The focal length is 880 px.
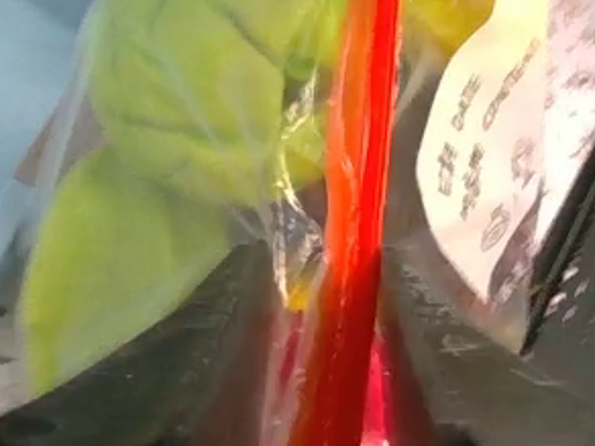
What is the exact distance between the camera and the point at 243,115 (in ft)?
0.556

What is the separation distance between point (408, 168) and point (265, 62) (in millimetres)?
36

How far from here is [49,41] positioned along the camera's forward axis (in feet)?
1.278

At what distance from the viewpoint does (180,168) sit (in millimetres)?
177

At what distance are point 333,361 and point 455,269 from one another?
0.221 ft

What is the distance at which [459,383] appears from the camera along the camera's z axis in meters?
0.091

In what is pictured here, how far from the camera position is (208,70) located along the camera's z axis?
17.6cm

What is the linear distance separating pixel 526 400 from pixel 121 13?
13.8 cm

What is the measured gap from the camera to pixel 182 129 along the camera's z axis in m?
0.177

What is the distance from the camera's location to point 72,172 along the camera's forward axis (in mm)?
198

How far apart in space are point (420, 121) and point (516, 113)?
3.4 cm

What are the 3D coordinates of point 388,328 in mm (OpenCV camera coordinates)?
(13, 14, 123)

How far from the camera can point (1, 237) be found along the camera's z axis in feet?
1.047

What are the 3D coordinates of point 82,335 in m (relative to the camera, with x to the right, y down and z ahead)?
(-0.046, 0.024, 0.191)

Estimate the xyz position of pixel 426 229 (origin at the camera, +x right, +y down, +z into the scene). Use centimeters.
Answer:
(2.7, 0.1, 18.2)

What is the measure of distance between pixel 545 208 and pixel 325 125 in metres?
0.273

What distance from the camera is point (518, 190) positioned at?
0.679 ft
